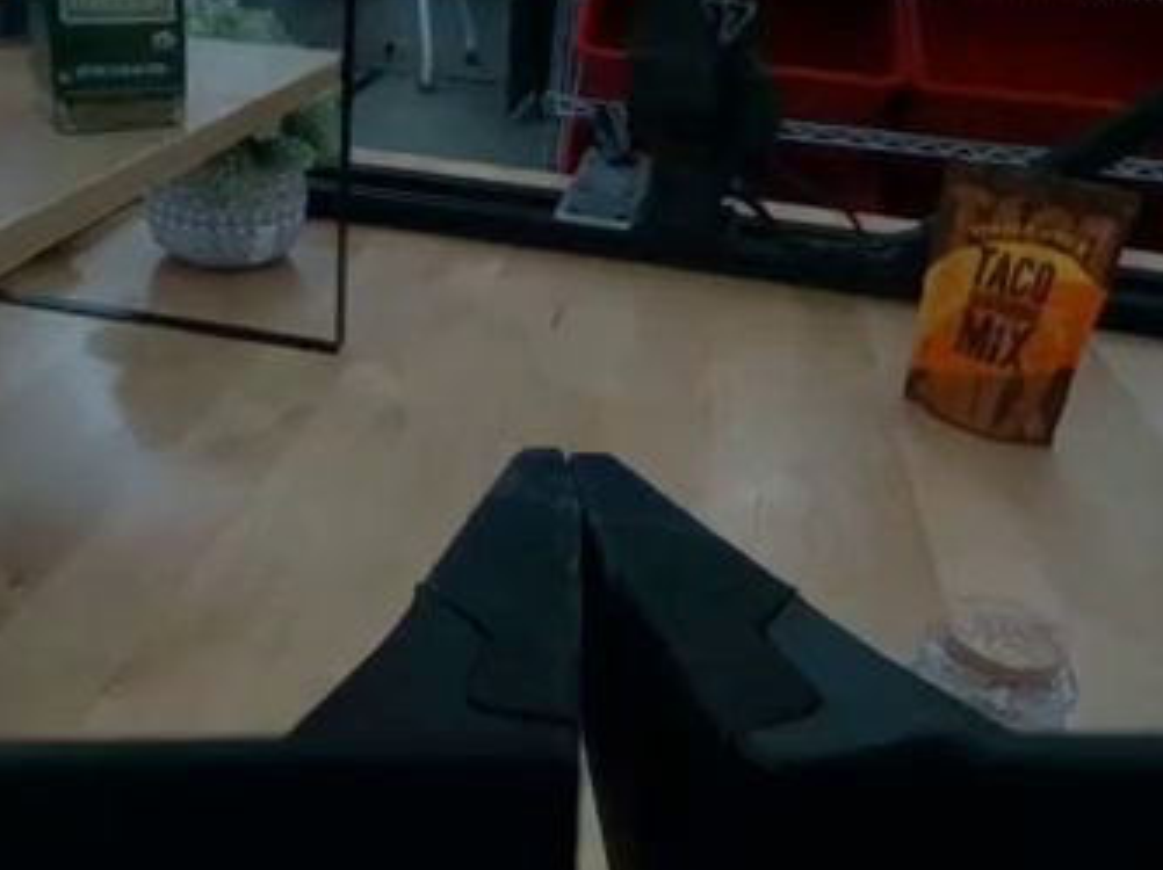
Operator: Suppose the robot wants the orange packet located at <1035, 227> to leave its view as fast as possible. Should it rotate the camera left or right?
Robot: Left
Operator: Which side should I shove the orange packet located at <1035, 227> from, right or left, so it slides out of the frame across the more distant side edge?
Robot: Right
